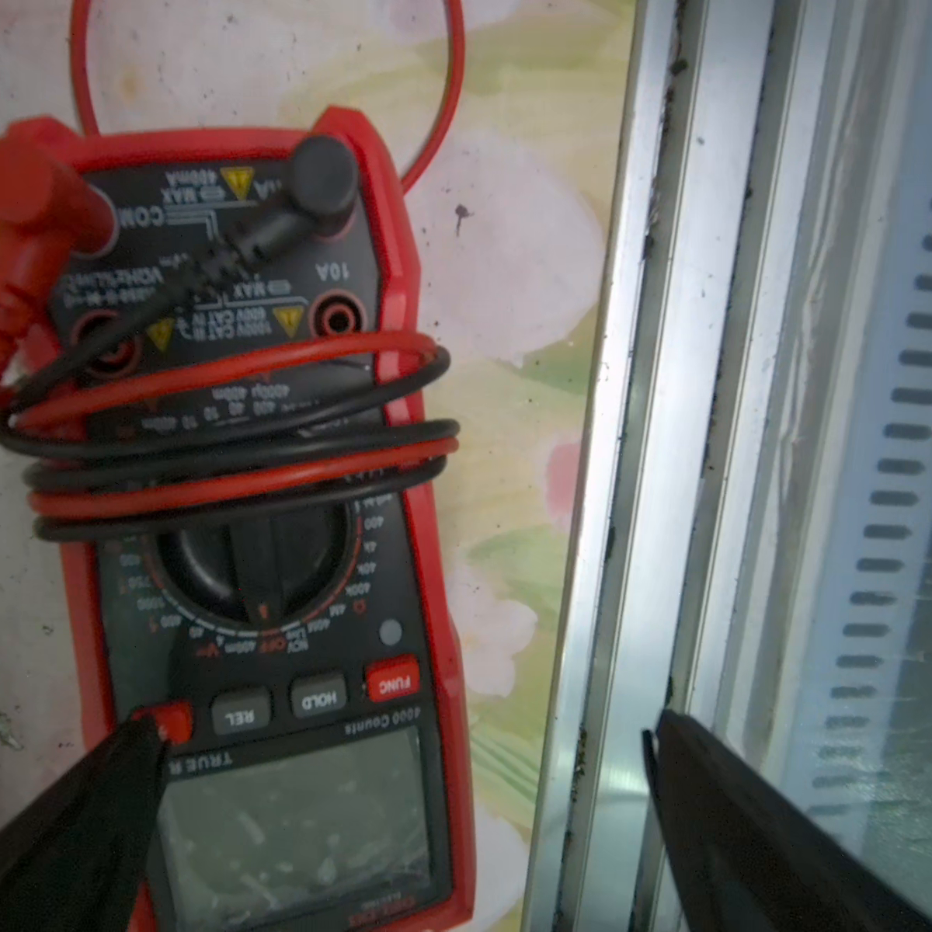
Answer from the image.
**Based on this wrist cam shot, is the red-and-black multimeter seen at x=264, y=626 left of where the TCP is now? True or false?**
True

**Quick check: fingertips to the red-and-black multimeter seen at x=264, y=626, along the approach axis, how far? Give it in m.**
0.016

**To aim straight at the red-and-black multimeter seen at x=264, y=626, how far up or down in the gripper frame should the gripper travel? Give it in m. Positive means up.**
0.013

